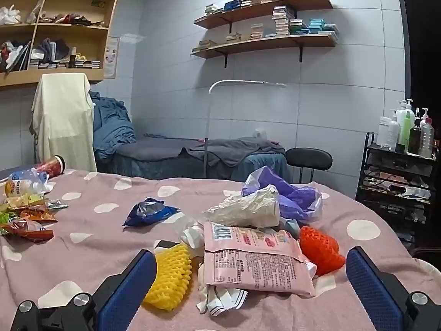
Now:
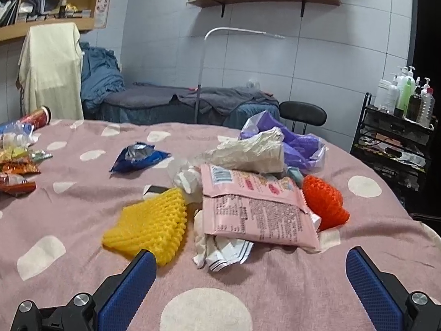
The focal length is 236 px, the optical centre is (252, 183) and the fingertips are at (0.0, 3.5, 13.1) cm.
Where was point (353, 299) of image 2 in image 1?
out of view
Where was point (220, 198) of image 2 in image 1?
[220, 253]
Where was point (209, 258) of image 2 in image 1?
[210, 304]
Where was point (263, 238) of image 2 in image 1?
[258, 287]
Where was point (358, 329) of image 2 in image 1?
out of view
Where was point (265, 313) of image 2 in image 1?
out of view
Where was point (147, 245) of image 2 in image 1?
[156, 293]
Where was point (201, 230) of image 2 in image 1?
[203, 281]
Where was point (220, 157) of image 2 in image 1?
[221, 215]
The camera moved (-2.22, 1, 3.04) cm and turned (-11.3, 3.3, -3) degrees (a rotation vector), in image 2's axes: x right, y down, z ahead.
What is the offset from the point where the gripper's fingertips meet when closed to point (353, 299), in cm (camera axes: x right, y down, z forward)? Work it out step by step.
Match in image 1: out of view, so can't triangulate
Depth by eye: about 16.1 cm
Right of the camera: about 8.2 cm
Down from the camera: about 9.4 cm
From the fingertips = (right, down, depth) - fingertips = (8.2, 9.4, 16.1) - (0.0, 3.5, 13.1) = (8.2, 5.9, 3.0) cm
Between the fingers? no
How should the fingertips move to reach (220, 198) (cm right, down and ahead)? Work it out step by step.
Match in image 1: (220, 253)
Lens distortion: too large to triangulate
Depth by eye: about 23.2 cm
Right of the camera = (x - centre x) * depth / focal length = (220 - 252) * 23.2 / 236 = -3.1 cm
Down from the camera = (y - centre y) * depth / focal length = (198 - 183) * 23.2 / 236 = 1.5 cm
From the fingertips = (right, down, depth) - fingertips = (-3.1, 1.5, 23.2) - (0.0, 3.5, 13.1) = (-3.1, -2.0, 10.1) cm
Between the fingers? no
